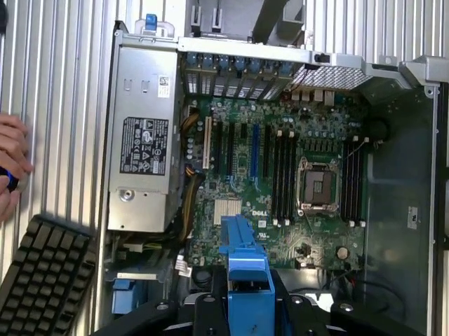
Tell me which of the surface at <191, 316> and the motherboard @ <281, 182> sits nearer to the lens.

The surface at <191, 316>.

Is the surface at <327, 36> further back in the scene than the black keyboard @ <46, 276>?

Yep.

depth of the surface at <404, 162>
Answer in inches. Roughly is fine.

Roughly 16 inches.

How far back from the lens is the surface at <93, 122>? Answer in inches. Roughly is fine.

Roughly 19 inches.

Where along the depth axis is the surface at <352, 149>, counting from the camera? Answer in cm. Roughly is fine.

Roughly 49 centimetres.

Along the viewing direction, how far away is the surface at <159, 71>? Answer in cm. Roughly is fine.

Roughly 32 centimetres.

